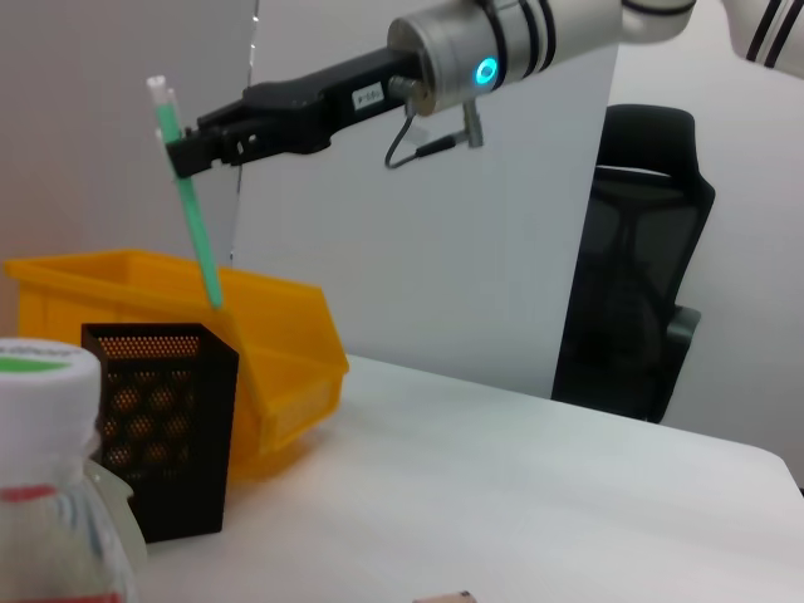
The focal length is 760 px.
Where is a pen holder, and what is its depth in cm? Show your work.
Pixel: (166, 415)
Edges: (160, 324), (160, 540)
Size in pixels = 540 − 324 = 216 px
Physical size ≈ 12.9 cm
Distance from the camera = focal length × physical size / size in pixels = 760 × 12.9 / 216 = 45.4 cm
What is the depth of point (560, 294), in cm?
85.8
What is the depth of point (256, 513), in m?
0.485
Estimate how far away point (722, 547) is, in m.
0.532
